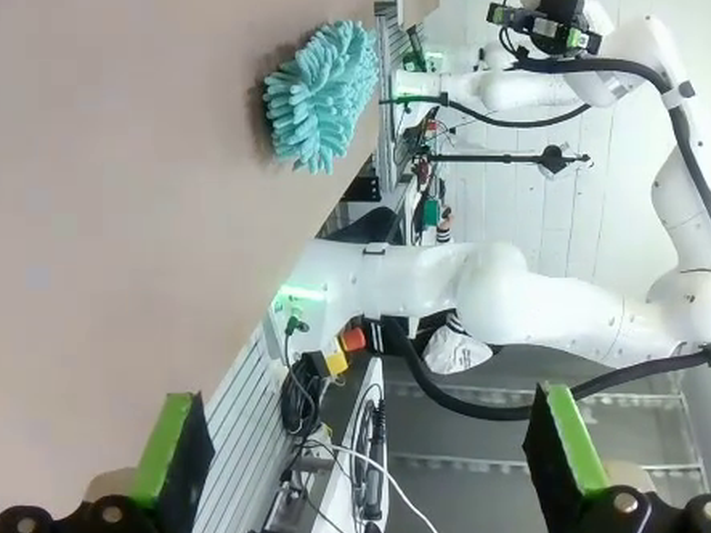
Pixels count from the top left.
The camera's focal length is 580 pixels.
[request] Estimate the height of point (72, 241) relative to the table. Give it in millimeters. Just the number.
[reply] 0
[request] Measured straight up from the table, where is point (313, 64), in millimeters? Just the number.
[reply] 42
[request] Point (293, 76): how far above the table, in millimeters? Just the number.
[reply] 31
